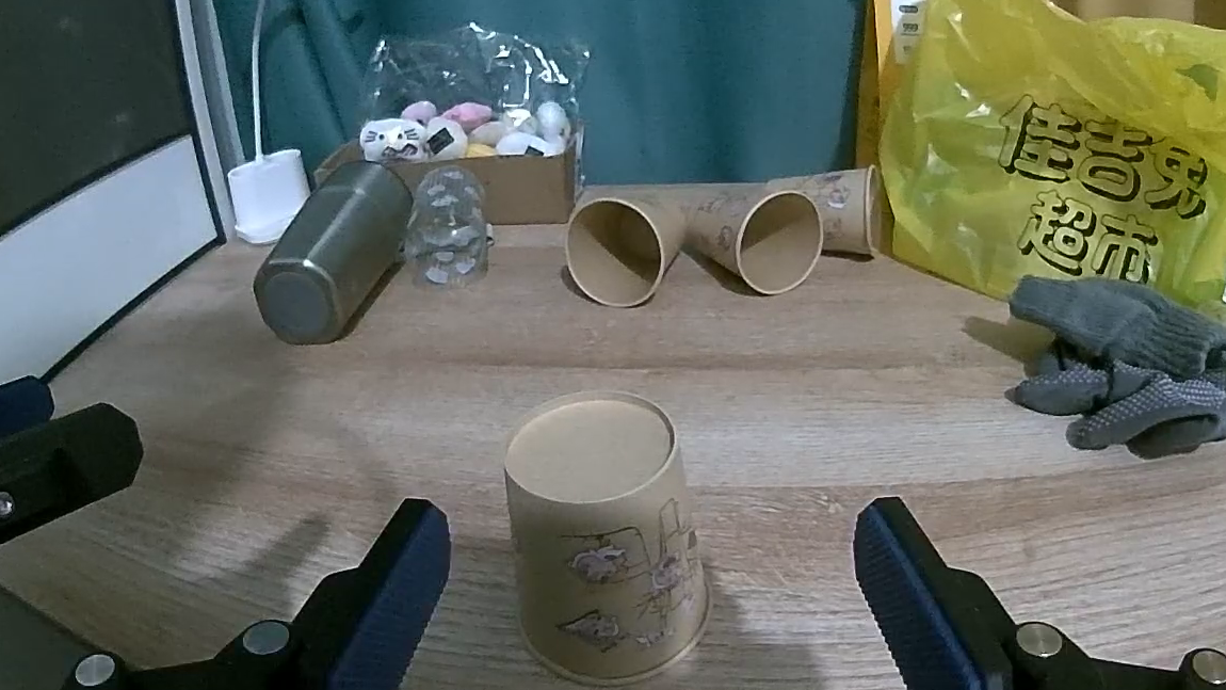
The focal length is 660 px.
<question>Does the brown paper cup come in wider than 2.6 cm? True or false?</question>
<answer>True.</answer>
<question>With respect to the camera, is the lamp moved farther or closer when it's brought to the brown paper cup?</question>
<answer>Closer.</answer>
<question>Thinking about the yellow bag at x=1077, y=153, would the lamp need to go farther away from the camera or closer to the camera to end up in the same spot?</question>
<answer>Closer.</answer>
